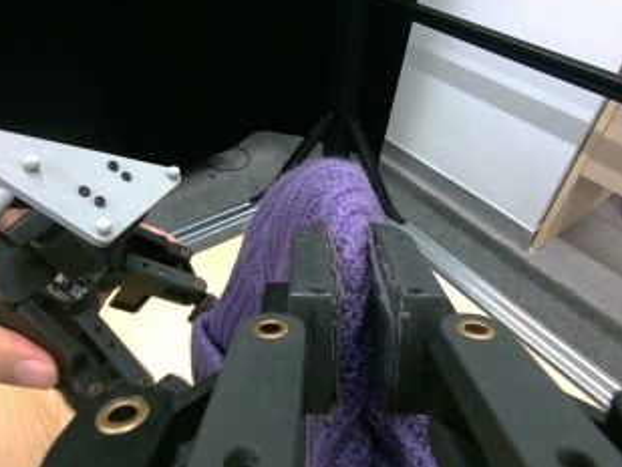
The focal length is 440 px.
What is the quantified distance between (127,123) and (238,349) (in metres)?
1.511

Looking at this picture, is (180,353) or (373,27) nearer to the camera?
(180,353)

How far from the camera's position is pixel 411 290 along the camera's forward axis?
7.9 centimetres

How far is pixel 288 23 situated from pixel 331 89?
0.343 metres

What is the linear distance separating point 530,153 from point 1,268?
4.882 feet

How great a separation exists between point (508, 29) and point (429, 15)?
0.342 meters

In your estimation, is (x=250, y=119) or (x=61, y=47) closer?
(x=61, y=47)

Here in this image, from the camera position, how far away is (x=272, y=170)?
71.18 inches

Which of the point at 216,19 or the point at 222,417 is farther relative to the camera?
the point at 216,19

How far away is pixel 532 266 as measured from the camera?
4.778 ft

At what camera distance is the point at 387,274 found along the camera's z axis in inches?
3.44

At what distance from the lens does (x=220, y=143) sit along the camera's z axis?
67.64 inches

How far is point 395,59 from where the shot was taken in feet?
4.361

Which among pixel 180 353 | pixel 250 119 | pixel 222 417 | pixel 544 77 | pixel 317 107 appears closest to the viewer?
pixel 222 417

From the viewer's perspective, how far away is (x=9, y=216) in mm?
185

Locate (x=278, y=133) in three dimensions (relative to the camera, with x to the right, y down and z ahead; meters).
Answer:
(-0.149, -0.461, 2.021)

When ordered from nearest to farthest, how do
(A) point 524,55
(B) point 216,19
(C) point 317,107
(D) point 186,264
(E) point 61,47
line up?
(D) point 186,264 < (A) point 524,55 < (E) point 61,47 < (B) point 216,19 < (C) point 317,107

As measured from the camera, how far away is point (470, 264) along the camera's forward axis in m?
1.465

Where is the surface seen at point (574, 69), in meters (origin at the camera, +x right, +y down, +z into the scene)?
(0.547, -0.341, 0.900)

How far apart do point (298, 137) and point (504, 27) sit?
96.9 cm

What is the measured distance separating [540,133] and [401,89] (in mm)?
576

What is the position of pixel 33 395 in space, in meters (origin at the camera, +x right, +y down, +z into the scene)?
(-0.282, 0.165, 0.440)

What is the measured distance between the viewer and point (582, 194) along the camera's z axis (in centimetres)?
146.3
